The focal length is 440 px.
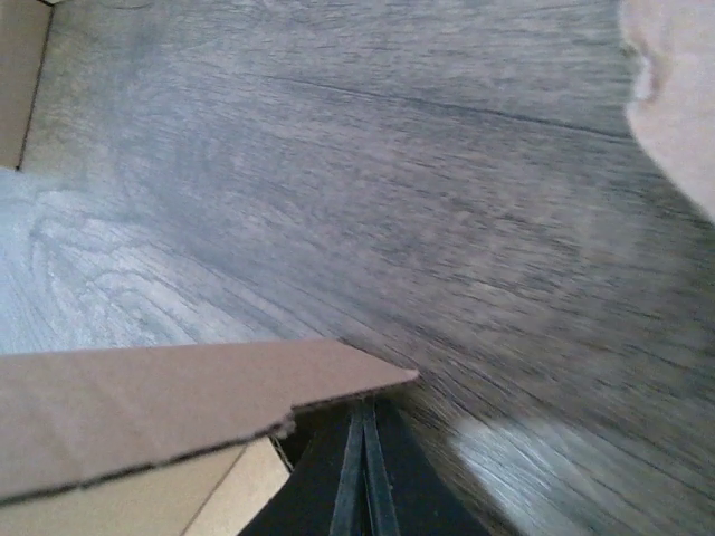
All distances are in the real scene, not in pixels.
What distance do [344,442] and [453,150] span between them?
6.5cm

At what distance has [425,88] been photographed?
10.3 cm

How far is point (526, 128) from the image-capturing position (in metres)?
0.086

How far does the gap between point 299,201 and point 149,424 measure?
0.084m

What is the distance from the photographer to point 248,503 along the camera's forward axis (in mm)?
128

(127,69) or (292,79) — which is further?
(127,69)

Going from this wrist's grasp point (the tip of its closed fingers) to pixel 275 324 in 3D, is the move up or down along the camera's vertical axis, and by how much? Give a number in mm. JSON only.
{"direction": "up", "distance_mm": 18}

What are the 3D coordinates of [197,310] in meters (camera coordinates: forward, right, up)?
(0.159, -0.058, -0.016)

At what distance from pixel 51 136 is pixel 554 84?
0.350 metres

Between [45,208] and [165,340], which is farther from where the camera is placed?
[45,208]

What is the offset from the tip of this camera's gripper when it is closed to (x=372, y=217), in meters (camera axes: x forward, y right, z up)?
(0.014, 0.003, 0.047)

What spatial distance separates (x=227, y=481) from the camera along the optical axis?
0.134 metres

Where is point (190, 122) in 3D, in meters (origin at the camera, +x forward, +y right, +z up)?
(0.177, -0.068, 0.060)

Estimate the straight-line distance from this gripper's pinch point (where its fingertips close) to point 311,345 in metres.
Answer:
0.022

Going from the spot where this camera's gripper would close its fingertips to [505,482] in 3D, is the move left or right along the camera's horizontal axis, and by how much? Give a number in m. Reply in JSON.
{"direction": "right", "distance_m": 0.027}

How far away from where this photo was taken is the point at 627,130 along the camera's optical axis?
7.5cm

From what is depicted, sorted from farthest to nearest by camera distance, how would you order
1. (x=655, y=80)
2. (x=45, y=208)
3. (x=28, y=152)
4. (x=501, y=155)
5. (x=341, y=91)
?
(x=28, y=152) > (x=45, y=208) > (x=341, y=91) > (x=501, y=155) > (x=655, y=80)

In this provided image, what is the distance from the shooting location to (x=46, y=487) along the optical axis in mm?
43

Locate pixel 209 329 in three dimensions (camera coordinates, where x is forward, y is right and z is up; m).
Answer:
(0.152, -0.051, -0.022)

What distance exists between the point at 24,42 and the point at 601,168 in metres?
0.432

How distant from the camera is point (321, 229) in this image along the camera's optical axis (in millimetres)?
121

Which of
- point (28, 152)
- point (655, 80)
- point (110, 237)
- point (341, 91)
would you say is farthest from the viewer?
point (28, 152)

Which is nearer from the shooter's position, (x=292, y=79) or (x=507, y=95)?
(x=507, y=95)

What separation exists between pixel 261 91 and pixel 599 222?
11.5cm

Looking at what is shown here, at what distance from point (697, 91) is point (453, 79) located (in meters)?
0.051

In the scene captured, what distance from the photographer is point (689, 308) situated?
6.6cm

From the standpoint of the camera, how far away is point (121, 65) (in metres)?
0.237
